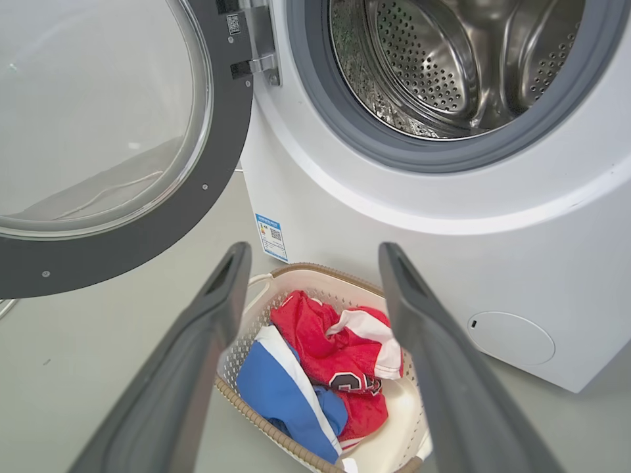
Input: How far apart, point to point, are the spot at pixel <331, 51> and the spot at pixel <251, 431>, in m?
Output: roughly 0.572 m
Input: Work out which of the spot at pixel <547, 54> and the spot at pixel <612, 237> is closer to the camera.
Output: the spot at pixel <612, 237>
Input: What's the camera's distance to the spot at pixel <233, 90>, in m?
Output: roughly 0.423 m
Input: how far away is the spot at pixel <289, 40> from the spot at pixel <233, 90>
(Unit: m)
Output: roughly 0.100 m
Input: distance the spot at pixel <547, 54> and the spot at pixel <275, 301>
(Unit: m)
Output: roughly 0.653 m
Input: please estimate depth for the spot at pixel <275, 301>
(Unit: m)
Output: roughly 0.536 m
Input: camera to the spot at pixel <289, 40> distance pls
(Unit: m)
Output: roughly 0.421 m
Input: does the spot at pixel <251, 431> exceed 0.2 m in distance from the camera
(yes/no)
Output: yes
